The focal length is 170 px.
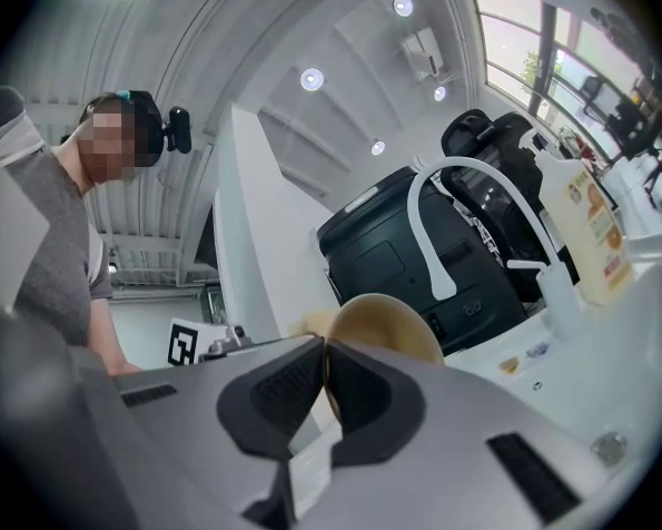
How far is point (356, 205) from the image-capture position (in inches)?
20.89

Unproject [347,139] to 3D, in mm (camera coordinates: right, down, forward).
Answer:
(479, -3547, 4062)

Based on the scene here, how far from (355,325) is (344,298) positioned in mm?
488

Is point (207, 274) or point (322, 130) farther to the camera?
point (322, 130)

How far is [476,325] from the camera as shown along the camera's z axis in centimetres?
36.9

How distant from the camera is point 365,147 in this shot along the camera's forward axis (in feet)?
14.735

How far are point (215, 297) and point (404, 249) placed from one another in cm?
235.3

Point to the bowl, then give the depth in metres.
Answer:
(384, 322), 0.136 metres

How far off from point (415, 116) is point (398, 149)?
47.46 inches

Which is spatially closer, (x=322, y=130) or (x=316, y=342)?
(x=316, y=342)

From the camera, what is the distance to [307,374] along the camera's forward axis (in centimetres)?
9.3

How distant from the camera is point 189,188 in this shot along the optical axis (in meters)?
1.541

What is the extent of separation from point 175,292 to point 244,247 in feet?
12.665

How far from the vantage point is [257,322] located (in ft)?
1.298

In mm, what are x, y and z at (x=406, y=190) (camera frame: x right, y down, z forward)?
(256, -249, 509)

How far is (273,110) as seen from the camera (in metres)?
2.639

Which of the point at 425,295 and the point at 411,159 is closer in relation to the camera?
the point at 425,295

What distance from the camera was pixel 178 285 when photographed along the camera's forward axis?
9.011 ft
